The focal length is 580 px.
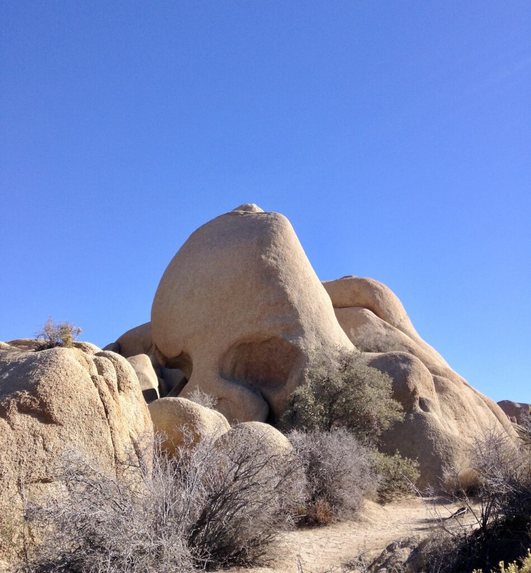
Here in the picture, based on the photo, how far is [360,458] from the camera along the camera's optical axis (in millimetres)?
10086

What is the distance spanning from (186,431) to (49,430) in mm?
3146

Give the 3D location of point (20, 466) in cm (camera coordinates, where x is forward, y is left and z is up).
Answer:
(535, 225, -166)

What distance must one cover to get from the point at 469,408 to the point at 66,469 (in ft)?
48.0

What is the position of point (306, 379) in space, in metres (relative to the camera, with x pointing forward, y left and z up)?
(14.43, -1.01, -2.29)

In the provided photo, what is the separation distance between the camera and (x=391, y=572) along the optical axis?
531 centimetres

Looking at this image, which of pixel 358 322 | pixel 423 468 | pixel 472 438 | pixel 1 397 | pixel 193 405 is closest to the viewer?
pixel 1 397

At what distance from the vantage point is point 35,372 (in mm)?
5934

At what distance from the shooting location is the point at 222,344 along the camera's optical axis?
1669 centimetres

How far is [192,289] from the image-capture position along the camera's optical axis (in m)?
17.9

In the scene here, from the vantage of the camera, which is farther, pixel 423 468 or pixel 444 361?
pixel 444 361

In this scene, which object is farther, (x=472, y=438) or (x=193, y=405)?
(x=472, y=438)

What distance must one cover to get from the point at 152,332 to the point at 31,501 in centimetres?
1432

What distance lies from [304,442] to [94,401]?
389 cm

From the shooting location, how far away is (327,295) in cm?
1859

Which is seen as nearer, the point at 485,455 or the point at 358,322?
the point at 485,455

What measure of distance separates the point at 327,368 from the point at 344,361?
51 cm

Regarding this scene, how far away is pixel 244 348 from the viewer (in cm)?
1683

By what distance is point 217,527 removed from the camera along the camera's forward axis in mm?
5801

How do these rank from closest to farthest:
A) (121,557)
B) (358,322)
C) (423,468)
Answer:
(121,557), (423,468), (358,322)

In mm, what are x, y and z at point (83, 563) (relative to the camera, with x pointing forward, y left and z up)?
(4742, 1483, -2249)

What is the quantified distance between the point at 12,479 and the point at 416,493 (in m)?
9.26

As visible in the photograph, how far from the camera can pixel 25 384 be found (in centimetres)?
582
